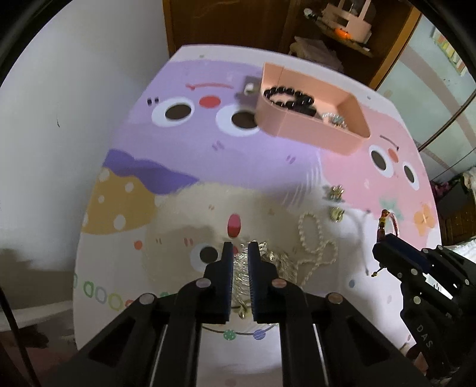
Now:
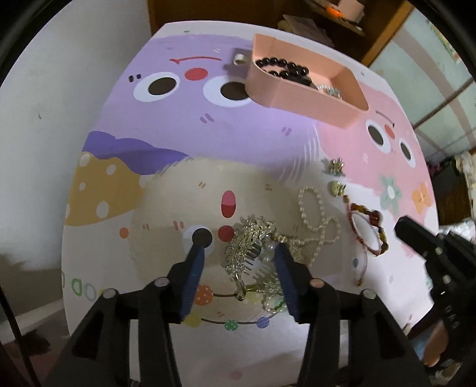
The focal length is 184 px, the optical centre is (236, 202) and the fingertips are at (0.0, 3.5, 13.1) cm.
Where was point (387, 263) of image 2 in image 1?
[385, 284]
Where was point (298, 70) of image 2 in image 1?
[304, 100]
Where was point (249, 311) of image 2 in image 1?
[247, 323]
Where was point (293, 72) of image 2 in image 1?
[299, 102]
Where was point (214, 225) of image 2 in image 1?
[220, 244]
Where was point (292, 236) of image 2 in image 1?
[290, 257]
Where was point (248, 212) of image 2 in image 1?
[251, 234]
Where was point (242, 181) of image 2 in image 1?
[247, 205]
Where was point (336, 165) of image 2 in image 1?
[336, 192]
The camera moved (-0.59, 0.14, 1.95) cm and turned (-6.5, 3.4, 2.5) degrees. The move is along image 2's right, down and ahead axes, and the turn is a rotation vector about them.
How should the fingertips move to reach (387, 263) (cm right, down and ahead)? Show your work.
Match in image 1: (385, 284)
Lens distortion: too large to triangulate
Estimated depth ≈ 17.8 cm
Right of the camera ≈ 20.8 cm
Down from the camera ≈ 8.5 cm
From the fingertips = (right, down, depth) - fingertips = (20.8, 8.5, 17.8) - (0.0, 3.5, 13.1) = (20.8, 5.0, 4.7) cm
Between the fingers? no
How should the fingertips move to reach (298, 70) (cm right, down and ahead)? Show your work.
Match in image 1: (304, 100)
Lens distortion: too large to triangulate
Estimated depth ≈ 18.7 cm
Right of the camera ≈ 8.1 cm
Down from the camera ≈ -17.4 cm
From the fingertips = (right, down, depth) - fingertips = (8.1, -17.4, 18.7) - (0.0, 3.5, 13.1) = (8.1, -20.9, 5.6) cm
Between the fingers? no
